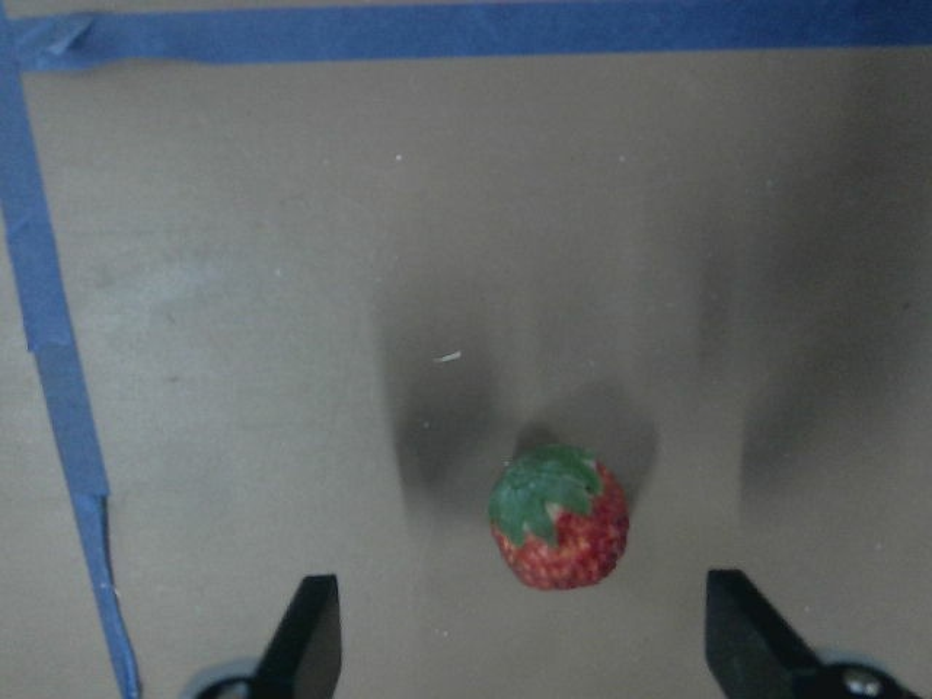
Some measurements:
the strawberry located at (558, 508) lateral displacement:
8 mm to the right.
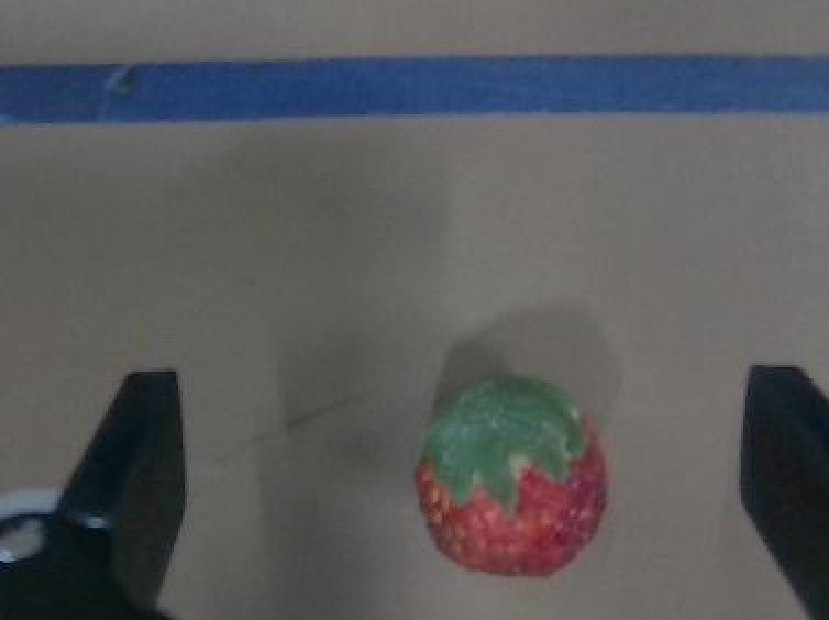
the strawberry located at (513, 480) lateral displacement:
8 mm to the right.
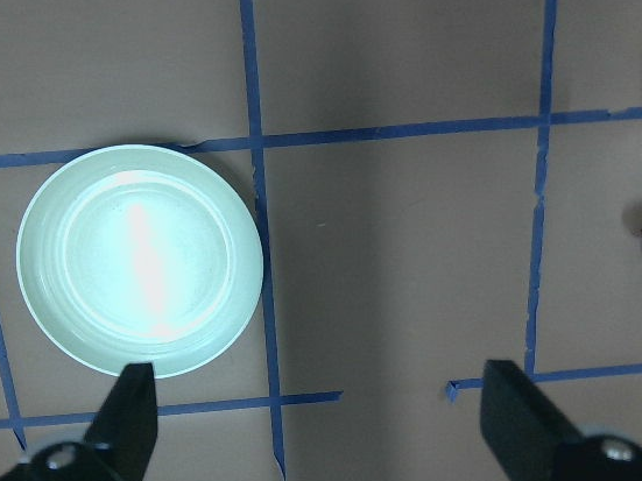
the plate located at (141, 267) lateral displacement:
134 mm to the left.
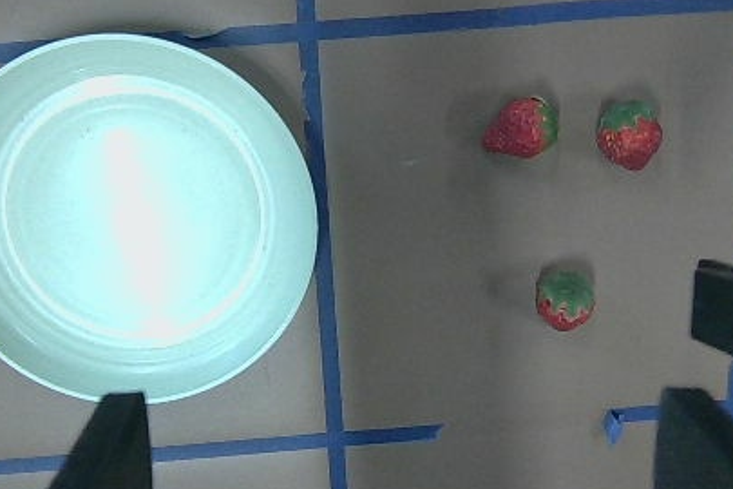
the strawberry located at (525, 129) lateral displacement:
75 mm to the right.
